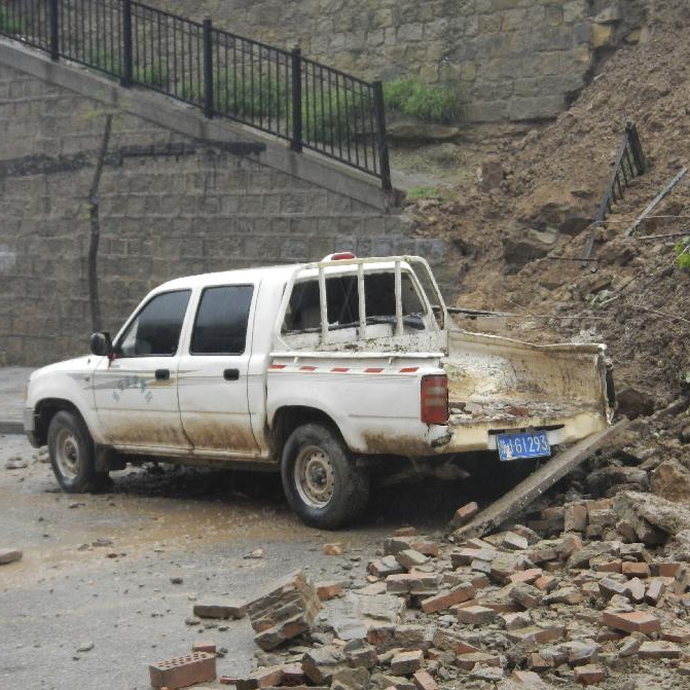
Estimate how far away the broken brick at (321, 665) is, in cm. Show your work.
Edge pixels: (301, 665), (345, 665)
True size: about 18.6 cm
Size in pixels = 345 - 301 = 44 px
Focal length: about 1150 px
Distance from the camera = focal length * true size / size in pixels = 1150 * 18.6 / 44 = 486.1 cm
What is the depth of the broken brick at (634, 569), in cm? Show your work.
Edge pixels: (621, 569), (650, 570)
True size: about 15.0 cm
Size in pixels = sqrt((650 - 621)^2 + (570 - 569)^2) = 29 px
Distance from the camera = focal length * true size / size in pixels = 1150 * 15.0 / 29 = 594.8 cm
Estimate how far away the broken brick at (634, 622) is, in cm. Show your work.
Edge pixels: (602, 620), (660, 623)
True size: about 25.6 cm
Size in pixels = sqrt((660 - 602)^2 + (623 - 620)^2) = 58 px
Distance from the camera = focal length * true size / size in pixels = 1150 * 25.6 / 58 = 507.6 cm
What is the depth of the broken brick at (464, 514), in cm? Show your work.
Edge pixels: (449, 525), (477, 503)
True size: about 22.6 cm
Size in pixels = sqrt((477 - 449)^2 + (525 - 503)^2) = 36 px
Distance from the camera = focal length * true size / size in pixels = 1150 * 22.6 / 36 = 721.9 cm
